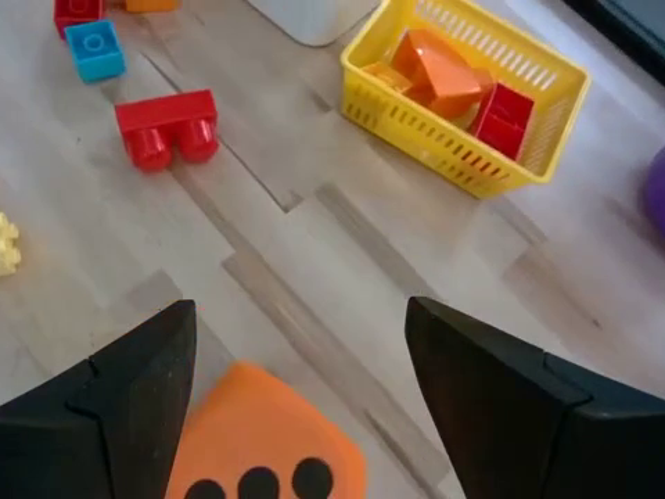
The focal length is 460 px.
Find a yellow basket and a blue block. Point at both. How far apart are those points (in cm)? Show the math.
Yellow basket: pixel (495, 46), depth ≈ 33.4 cm
Blue block: pixel (92, 36), depth ≈ 31.2 cm
Gap across the image ≈ 29.1 cm
Depth gap = 33.4 - 31.2 = 2.2 cm
Straight-line distance = √(gap across the image² + depth gap²) = √(29.1² + 2.2²) = 29.2 cm
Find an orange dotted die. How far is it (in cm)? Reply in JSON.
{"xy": [263, 449], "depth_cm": 18.2}
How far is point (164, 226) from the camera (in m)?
0.294
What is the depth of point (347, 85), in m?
0.307
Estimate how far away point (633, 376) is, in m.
0.302
